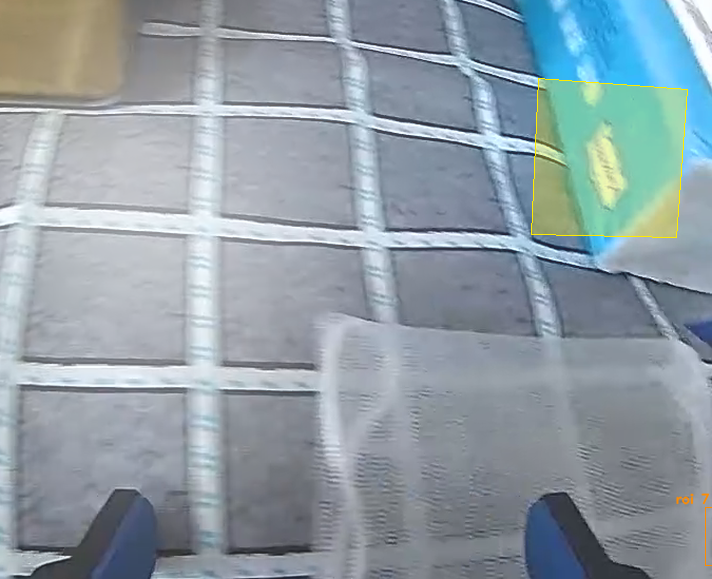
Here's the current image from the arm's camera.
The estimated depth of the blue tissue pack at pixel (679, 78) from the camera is 148 millimeters.
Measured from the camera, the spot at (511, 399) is 150 millimeters away.
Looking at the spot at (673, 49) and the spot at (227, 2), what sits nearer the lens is the spot at (673, 49).
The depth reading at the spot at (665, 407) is 161 millimeters.
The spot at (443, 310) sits 158 millimeters from the camera.
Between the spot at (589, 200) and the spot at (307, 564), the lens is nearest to the spot at (307, 564).
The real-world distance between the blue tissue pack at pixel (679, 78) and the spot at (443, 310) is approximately 88 millimeters.
